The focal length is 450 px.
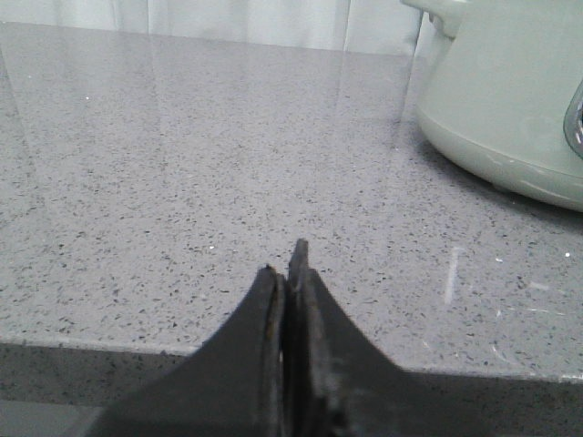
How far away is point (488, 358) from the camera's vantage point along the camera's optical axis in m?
0.186

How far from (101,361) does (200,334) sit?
4.0cm

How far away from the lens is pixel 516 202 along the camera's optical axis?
0.308 m

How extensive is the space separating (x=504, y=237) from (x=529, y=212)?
45 mm

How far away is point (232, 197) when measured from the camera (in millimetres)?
291

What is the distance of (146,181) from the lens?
302mm

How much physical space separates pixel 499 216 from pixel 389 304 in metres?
0.125

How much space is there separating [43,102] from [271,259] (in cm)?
32.1

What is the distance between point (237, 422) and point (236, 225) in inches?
8.23

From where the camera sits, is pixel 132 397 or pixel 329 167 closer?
pixel 132 397

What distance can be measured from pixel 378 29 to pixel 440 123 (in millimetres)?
464

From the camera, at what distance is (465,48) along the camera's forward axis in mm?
304

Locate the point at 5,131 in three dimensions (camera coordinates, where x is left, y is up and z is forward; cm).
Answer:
(22.9, 5.4, 36.1)

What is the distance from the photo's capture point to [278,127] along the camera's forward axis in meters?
0.412

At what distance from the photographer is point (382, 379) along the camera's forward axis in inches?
2.64

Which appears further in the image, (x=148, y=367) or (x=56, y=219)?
(x=56, y=219)

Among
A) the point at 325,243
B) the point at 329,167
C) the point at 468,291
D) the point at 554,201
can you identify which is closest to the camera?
the point at 468,291

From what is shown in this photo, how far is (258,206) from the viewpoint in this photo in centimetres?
28.3

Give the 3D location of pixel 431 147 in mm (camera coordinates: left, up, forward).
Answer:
(-121, 44, 389)

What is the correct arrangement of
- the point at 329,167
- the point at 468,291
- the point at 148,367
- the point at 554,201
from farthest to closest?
the point at 329,167, the point at 554,201, the point at 468,291, the point at 148,367

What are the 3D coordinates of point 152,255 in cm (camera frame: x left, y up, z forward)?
(7.2, -2.9, 23.1)

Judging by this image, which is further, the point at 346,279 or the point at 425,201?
the point at 425,201

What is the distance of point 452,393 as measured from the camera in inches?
7.09
